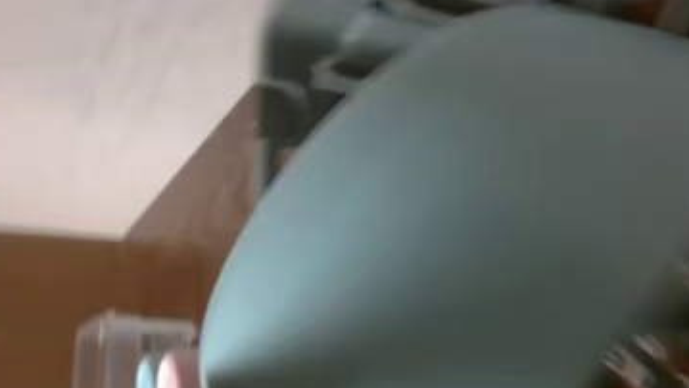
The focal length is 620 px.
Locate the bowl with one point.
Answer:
(526,258)

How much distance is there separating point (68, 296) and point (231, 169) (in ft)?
2.390

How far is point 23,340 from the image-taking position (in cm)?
113.4

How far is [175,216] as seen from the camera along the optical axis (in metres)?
0.855

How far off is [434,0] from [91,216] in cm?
93.8

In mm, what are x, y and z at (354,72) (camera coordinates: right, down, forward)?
(4, -61, 318)

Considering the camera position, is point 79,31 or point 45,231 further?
point 45,231

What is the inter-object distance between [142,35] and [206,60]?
6.5 cm

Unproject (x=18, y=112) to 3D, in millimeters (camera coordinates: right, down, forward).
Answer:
(-360, -90, 668)

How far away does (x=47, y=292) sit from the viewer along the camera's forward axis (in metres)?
1.177

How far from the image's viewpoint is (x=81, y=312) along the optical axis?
1.197 metres

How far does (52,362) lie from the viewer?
1149mm

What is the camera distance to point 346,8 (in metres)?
0.295

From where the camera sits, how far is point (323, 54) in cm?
31.2

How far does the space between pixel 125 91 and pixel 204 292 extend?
0.770 ft

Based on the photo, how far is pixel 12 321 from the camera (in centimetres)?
113.4

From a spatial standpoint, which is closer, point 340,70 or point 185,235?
point 340,70

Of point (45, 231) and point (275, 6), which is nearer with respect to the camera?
point (275, 6)
